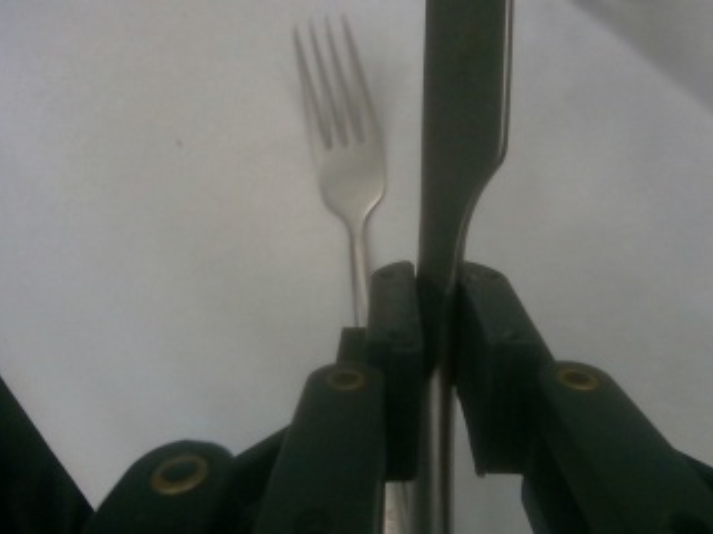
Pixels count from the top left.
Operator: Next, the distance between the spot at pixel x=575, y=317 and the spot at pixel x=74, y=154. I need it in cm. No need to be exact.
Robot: Close to 20 centimetres.
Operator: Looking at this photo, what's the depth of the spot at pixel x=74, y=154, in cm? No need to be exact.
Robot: The depth is 20 centimetres.
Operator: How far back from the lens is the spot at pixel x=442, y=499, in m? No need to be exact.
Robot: 0.09 metres, roughly.
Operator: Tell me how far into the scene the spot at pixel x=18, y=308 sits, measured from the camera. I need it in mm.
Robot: About 195 millimetres from the camera.
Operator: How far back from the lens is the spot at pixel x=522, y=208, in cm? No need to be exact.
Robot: The spot at pixel x=522, y=208 sits about 16 centimetres away.
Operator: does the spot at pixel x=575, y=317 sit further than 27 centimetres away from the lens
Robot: No
